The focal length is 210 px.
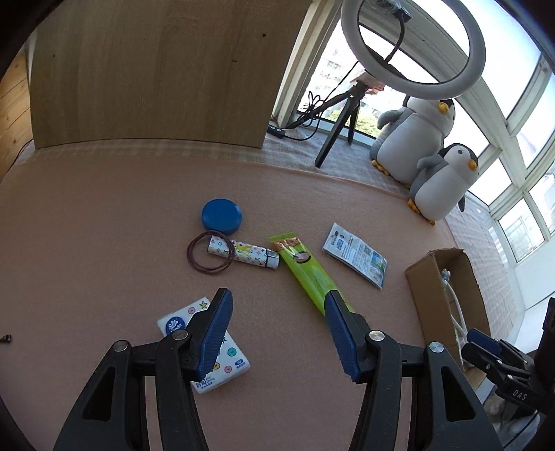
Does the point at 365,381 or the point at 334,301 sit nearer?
the point at 365,381

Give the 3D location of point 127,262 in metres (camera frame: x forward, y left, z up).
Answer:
(0.194, 0.168, -0.029)

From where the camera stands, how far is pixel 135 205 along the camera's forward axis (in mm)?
233

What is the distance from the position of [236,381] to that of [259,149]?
363 mm

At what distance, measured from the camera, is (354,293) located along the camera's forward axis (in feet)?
0.866

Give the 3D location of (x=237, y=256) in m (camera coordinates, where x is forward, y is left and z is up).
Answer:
(0.233, 0.045, -0.022)

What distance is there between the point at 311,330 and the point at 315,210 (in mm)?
179

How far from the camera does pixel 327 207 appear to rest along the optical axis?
13.26 inches

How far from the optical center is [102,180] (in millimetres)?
232

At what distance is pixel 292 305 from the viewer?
231 mm

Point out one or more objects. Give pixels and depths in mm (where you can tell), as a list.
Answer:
- brown hair tie (194,258)
- patterned small cylinder (242,256): 234 mm
- tissue pack (230,361): 156 mm
- blue round tin (221,215): 251 mm
- pink mat (86,226)
- green tube (305,271): 242 mm

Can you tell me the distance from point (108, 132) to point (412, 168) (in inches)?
26.24

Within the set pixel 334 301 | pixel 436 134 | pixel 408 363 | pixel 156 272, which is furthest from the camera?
pixel 436 134

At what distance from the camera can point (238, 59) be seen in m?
0.241

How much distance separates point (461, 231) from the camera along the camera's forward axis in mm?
519

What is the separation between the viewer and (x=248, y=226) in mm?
270

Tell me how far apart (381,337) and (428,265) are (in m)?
0.267

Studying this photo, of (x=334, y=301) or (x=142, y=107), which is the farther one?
(x=142, y=107)
